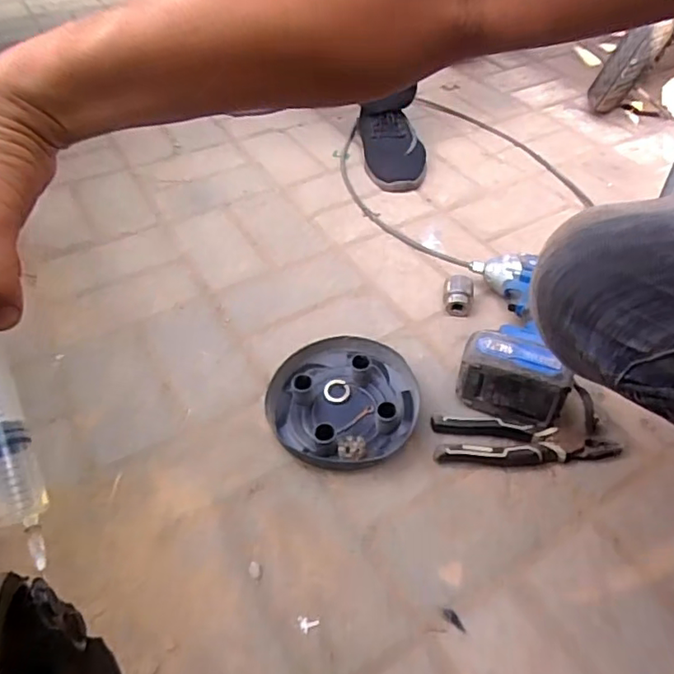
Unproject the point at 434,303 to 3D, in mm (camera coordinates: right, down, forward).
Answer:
(132, -46, 766)

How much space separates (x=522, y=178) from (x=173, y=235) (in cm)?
59.2

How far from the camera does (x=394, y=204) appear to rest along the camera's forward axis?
927 millimetres

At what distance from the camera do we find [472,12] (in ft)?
0.881

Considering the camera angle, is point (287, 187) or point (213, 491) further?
point (287, 187)

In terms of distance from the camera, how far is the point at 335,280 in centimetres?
81.0

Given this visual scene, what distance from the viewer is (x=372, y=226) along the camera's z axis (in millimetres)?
893

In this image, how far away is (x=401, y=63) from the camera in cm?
29.2

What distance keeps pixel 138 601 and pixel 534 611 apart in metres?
0.342

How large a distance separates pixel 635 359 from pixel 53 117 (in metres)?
0.372

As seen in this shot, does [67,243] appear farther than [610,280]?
Yes

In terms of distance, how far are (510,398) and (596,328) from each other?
0.237 metres

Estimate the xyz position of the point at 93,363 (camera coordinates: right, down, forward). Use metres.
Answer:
(-0.293, 0.031, 0.720)

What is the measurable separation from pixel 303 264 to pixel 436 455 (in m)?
0.366

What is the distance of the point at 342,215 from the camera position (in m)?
0.916

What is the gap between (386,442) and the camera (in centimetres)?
62.2

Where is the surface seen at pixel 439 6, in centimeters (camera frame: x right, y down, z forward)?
(5.0, -16.1, 26.9)

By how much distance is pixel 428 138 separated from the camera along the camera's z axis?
3.603 ft

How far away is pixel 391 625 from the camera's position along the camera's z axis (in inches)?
19.83

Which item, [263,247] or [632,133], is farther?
[632,133]

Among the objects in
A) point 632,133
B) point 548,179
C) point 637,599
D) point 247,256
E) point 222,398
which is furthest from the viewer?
point 632,133

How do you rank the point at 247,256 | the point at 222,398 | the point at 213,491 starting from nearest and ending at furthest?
the point at 213,491
the point at 222,398
the point at 247,256

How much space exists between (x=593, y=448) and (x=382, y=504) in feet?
0.753
